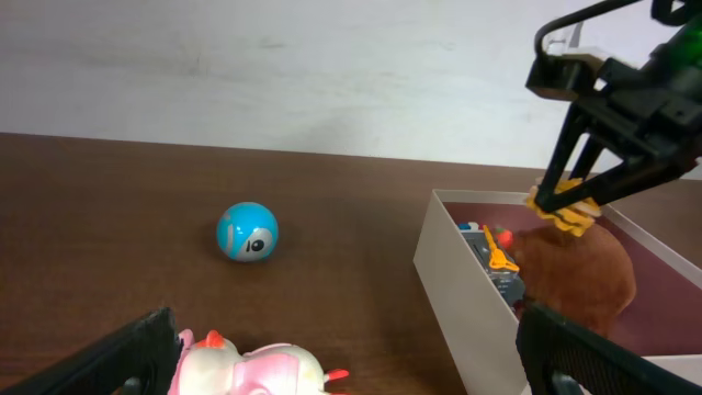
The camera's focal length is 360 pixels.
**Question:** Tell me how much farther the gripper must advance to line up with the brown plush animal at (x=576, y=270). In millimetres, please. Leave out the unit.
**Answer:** 184

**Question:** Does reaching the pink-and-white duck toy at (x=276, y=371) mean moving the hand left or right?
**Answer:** left

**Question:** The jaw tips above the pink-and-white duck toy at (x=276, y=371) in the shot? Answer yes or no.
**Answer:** yes

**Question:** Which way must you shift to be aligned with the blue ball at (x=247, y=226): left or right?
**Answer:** left

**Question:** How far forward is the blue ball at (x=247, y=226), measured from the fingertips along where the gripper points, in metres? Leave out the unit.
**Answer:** 0.216

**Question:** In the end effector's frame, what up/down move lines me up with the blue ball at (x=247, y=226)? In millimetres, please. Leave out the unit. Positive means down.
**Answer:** +97

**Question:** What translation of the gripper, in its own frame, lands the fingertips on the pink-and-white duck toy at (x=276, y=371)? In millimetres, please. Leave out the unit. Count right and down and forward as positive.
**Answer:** (-44, +112, +73)

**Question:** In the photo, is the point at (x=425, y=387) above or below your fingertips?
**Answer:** below

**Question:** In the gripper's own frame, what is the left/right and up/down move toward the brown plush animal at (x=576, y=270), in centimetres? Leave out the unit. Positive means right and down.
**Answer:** (+20.0, +12.4)

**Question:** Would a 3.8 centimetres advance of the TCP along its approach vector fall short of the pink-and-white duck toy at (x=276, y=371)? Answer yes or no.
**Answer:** yes

